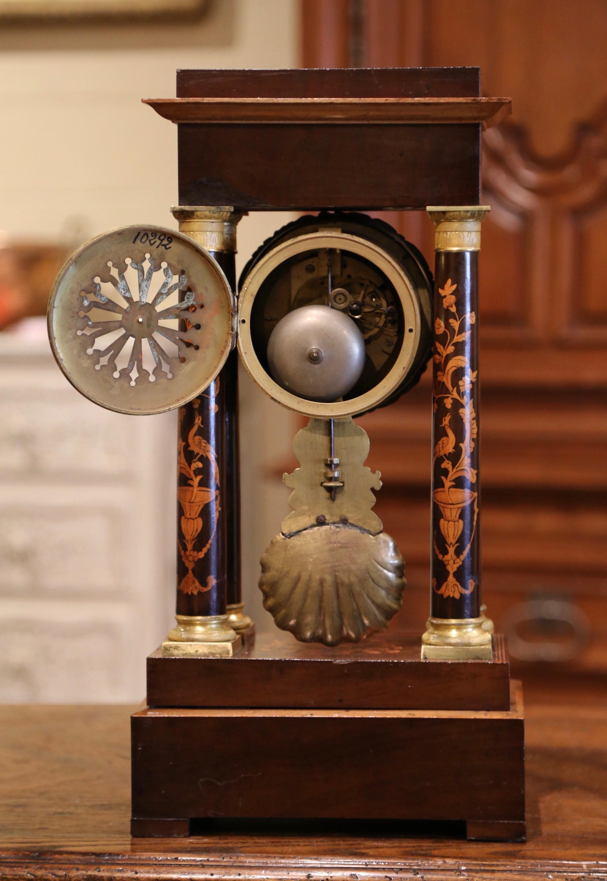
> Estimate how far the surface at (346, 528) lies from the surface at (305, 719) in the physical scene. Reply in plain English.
Roughly 13.0cm in a straight line.
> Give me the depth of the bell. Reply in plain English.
Its depth is about 106.9cm.
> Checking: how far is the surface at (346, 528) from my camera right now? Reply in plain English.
That's 110.3cm.
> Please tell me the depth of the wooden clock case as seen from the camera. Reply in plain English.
I'd say 106.5cm.
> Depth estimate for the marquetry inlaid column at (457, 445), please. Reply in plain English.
107.0cm from the camera.
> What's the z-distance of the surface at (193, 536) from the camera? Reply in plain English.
The camera is 108.8cm from the surface at (193, 536).
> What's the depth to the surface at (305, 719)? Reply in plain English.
Roughly 105.6cm from the viewpoint.
